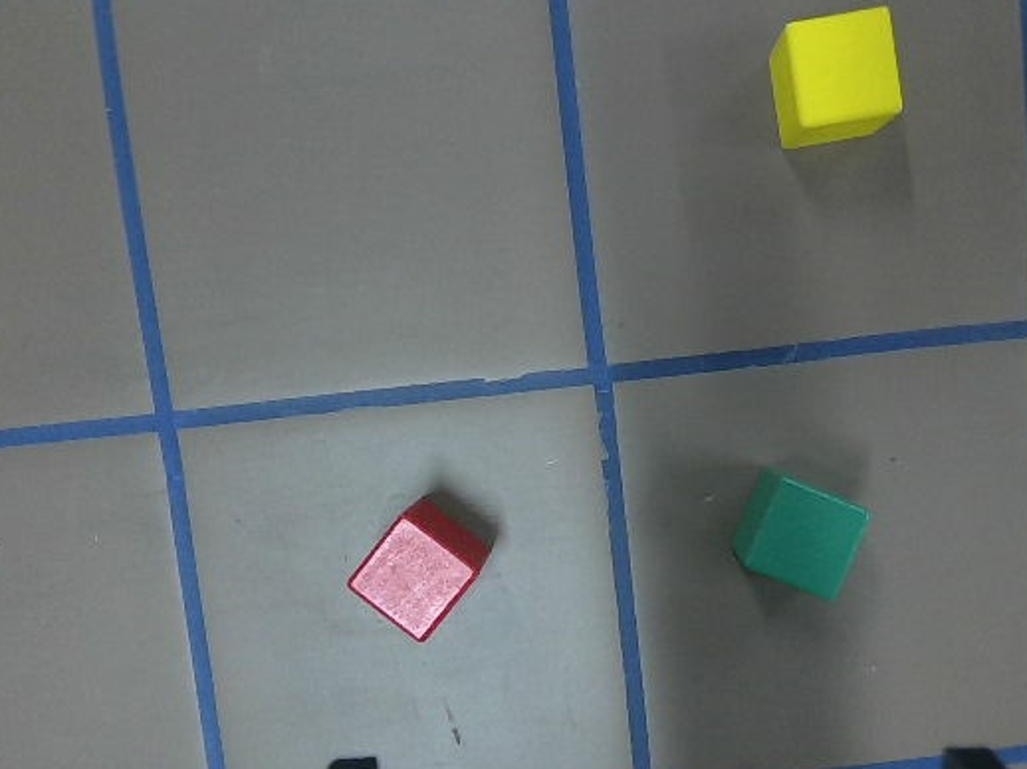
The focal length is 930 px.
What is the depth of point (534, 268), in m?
0.494
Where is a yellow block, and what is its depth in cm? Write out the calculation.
Location: (835, 68)
Opposite edges: (774, 88), (897, 67)
Size in the image = sqrt((897 - 774)^2 + (88 - 67)^2) = 125 px
Physical size: about 6.0 cm
Depth = focal length * physical size / size in the image = 930 * 6.0 / 125 = 44.6 cm
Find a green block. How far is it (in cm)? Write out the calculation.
Location: (799, 534)
Opposite edges: (781, 580), (817, 490)
Size in the image = sqrt((817 - 781)^2 + (580 - 490)^2) = 97 px
Physical size: about 4.8 cm
Depth = focal length * physical size / size in the image = 930 * 4.8 / 97 = 46.0 cm
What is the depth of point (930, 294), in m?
0.496
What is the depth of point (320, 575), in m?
0.517
